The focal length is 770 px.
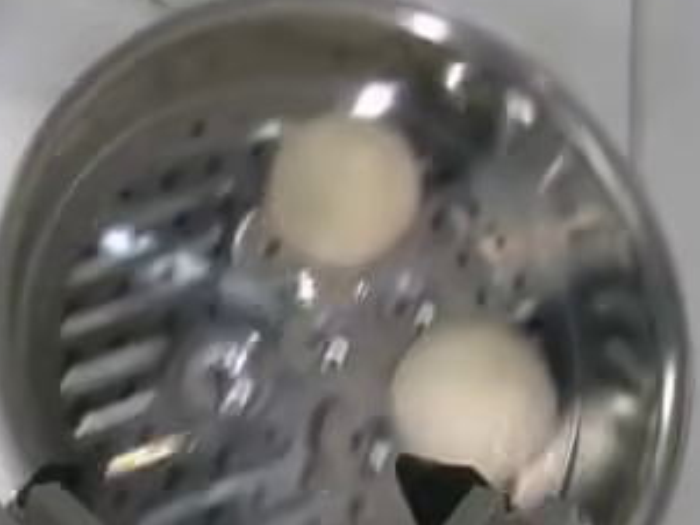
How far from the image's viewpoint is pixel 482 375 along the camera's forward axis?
353 millimetres

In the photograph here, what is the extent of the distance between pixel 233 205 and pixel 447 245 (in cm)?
11.3

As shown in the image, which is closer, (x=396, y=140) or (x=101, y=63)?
(x=101, y=63)

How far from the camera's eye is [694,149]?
62.2cm

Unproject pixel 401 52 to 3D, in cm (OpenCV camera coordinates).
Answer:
(2.3, -10.3, 39.2)

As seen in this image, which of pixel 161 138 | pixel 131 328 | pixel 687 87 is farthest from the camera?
pixel 687 87

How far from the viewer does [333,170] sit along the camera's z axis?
36.3cm

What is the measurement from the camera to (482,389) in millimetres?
351

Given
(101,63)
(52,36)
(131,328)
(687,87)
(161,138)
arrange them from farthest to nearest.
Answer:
(687,87) > (52,36) > (161,138) > (131,328) > (101,63)

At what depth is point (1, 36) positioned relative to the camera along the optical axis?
0.543 metres

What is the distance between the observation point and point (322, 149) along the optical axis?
0.366 metres

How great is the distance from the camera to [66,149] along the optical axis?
12.65 inches

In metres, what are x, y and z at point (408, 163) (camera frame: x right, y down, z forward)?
(0.026, -0.047, 0.380)

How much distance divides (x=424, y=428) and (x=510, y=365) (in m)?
0.047

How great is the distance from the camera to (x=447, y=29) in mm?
377

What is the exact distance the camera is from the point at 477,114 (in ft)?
1.339

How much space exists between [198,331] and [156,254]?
0.142ft

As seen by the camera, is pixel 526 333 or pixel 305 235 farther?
pixel 526 333

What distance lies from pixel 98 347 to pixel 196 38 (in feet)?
0.485

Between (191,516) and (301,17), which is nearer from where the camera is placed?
(191,516)

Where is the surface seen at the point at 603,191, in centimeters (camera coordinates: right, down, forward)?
(11.1, -3.1, 37.3)

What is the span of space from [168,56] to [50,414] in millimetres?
169

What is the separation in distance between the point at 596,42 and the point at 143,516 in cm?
56.7
